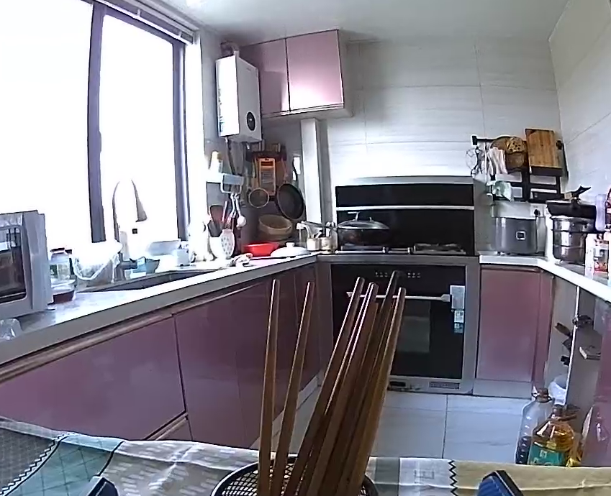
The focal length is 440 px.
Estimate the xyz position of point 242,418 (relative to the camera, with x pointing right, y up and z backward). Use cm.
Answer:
(-24.6, -65.9, -161.5)

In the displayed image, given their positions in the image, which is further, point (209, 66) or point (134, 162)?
point (209, 66)

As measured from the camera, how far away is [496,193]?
2.666 metres

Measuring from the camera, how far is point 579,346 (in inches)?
58.05

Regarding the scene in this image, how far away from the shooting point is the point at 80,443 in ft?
1.380

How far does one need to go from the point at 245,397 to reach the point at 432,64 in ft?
8.119

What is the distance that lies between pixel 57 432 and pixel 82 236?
1490 millimetres

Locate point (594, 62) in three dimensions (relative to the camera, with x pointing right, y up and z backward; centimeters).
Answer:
(140.1, 102.9, -173.0)

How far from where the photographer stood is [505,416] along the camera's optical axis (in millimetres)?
2005

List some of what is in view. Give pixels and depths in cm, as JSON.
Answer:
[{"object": "oven", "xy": [427, 321], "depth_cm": 236.5}]

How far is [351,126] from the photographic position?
300.5 centimetres

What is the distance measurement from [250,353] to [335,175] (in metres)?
1.683

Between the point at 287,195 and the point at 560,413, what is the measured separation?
2.231m

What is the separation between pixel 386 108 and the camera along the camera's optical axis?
9.601ft

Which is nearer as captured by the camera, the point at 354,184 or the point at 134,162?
the point at 134,162

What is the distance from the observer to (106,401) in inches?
36.18

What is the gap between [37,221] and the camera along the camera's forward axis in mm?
940

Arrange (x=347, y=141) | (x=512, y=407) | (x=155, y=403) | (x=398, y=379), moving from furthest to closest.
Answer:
1. (x=347, y=141)
2. (x=398, y=379)
3. (x=512, y=407)
4. (x=155, y=403)
